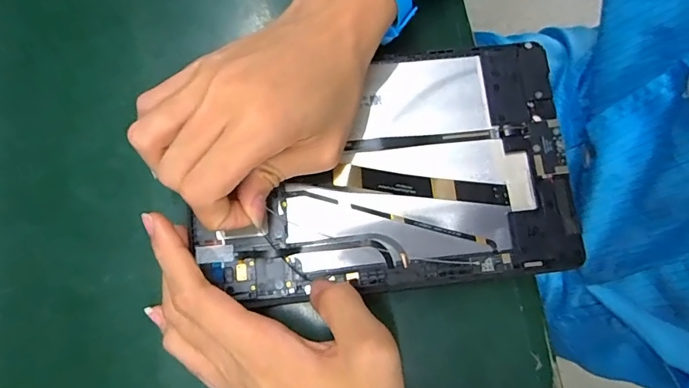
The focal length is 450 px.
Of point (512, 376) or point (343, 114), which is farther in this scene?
point (512, 376)

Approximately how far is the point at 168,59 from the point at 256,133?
0.155 meters

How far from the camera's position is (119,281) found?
0.296 meters

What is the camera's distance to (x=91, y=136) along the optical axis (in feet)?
1.031

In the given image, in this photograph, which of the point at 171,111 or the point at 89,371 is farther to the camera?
the point at 89,371

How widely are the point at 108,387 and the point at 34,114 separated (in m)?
0.195

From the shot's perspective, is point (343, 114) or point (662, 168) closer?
point (343, 114)

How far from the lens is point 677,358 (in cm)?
38.1

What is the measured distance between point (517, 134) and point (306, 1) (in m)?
0.157

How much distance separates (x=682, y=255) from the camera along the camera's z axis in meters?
0.271

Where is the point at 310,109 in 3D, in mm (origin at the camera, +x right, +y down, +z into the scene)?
(-18, -45, 241)

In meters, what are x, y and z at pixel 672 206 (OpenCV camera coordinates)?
(0.209, 0.008, 0.288)

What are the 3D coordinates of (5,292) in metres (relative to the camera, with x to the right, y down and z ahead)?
(-0.219, 0.064, 0.293)

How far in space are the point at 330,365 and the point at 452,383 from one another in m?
0.102

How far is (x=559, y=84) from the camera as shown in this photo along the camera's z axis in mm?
449

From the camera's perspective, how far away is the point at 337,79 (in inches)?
9.99

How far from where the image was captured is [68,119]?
318 mm

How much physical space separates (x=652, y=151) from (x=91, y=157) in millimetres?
373

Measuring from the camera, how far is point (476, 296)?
0.997 ft

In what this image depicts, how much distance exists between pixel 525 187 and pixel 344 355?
0.159 metres

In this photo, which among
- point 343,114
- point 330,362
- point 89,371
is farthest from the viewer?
point 89,371

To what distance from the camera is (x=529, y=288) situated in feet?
0.989

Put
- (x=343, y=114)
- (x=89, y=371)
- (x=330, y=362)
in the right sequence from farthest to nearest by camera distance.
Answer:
(x=89, y=371)
(x=343, y=114)
(x=330, y=362)
